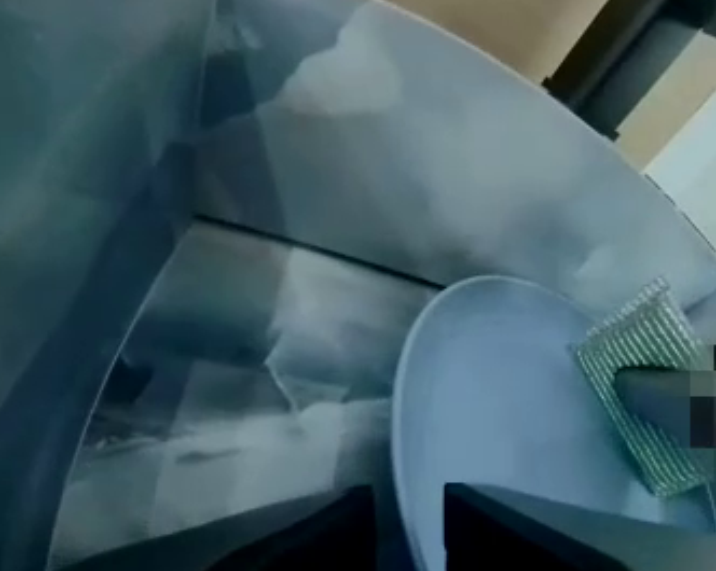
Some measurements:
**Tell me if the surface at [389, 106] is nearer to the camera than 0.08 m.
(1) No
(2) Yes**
1

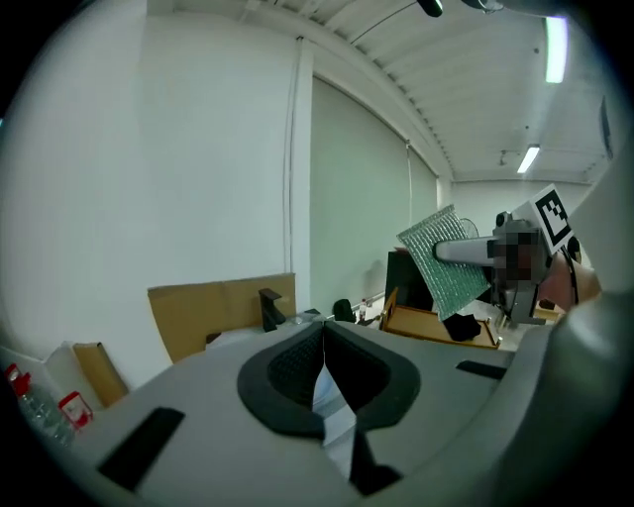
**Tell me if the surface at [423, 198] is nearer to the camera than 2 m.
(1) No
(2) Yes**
1

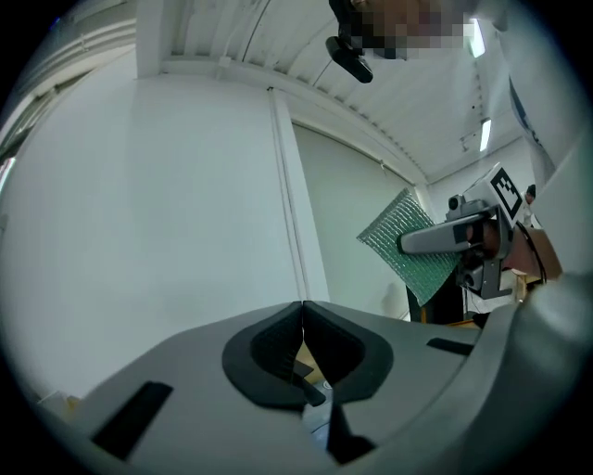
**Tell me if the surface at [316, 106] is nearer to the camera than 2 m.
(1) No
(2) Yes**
2

